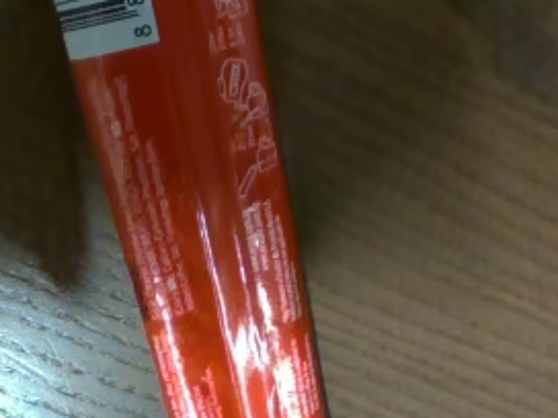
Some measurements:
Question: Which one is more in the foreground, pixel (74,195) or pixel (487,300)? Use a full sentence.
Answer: Comparing pixel (74,195) and pixel (487,300), the smaller distance from the camera belongs to pixel (74,195).

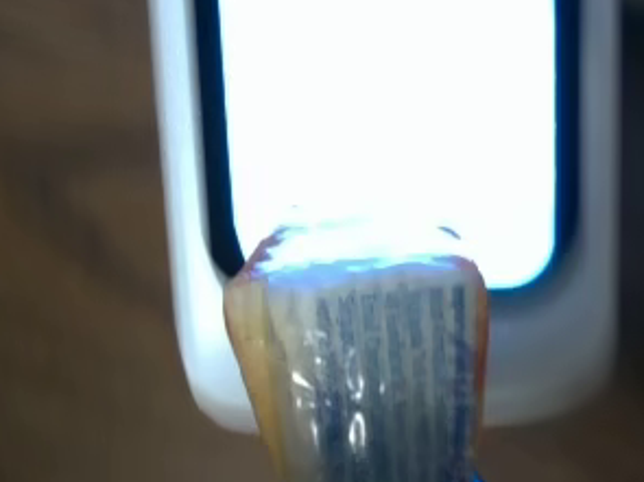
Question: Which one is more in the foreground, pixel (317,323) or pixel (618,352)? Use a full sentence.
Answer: Comparing pixel (317,323) and pixel (618,352), the smaller distance from the camera belongs to pixel (317,323).

